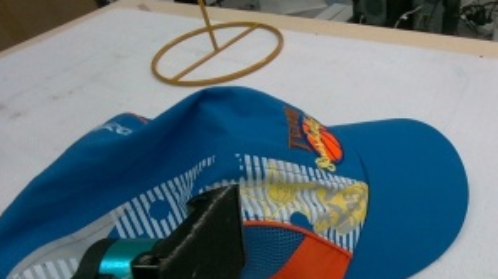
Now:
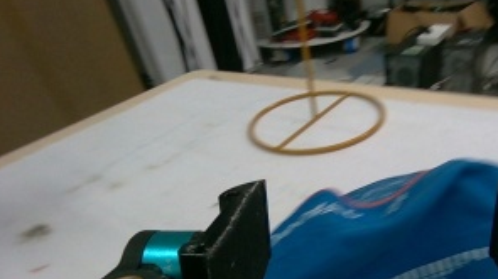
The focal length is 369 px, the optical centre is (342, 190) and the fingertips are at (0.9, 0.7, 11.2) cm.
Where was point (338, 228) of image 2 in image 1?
[90, 140]
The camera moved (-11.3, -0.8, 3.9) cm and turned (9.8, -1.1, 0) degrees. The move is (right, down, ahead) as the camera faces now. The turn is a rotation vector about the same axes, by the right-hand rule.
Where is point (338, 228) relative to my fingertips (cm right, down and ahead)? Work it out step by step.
Match in image 1: (90, 140)
Lens distortion: small
With the camera's turn undone = (90, 140) rotated by (-9.8, 1.1, 0) degrees = (102, 204)
Disparity in x = 102 - 338 = -236 px
Pixels from centre = 102 - 342 = -240 px
Depth = (focal length * move right - pixels from centre * move ahead) / disparity = (369 * (-11.3) - (-240) * 3.9) / (-236) = (-4169.7 - (-936)) / (-236) = -3233.7 / (-236) = 13.7 cm
Right of the camera = (x - centre x) * depth / focal length = (338 - 342) * 13.7 / 369 = -0.1 cm
Down from the camera = (y - centre y) * depth / focal length = (228 - 190) * 13.7 / 369 = 1.4 cm
Offset = (right, down, depth) - fingertips = (-0.1, 1.4, 13.7) - (0.9, 0.7, 11.2) = (-1.0, 0.7, 2.5) cm
Would closing now pinch that exact spot? no
